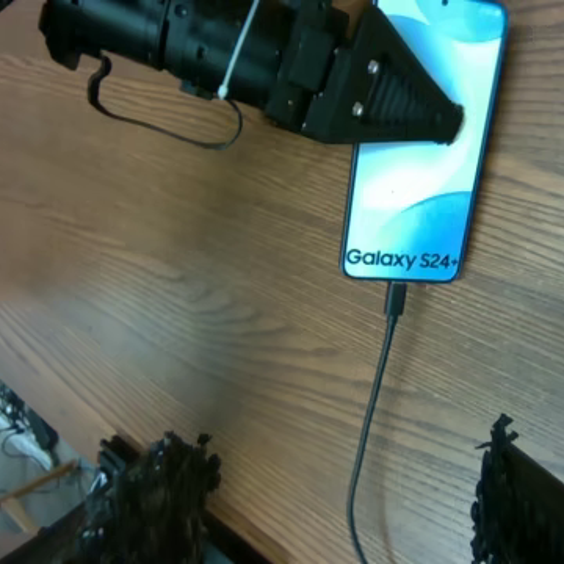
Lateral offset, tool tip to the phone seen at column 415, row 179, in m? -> Right by 0.040 m.
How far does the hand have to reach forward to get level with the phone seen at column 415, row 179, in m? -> 0.229 m.
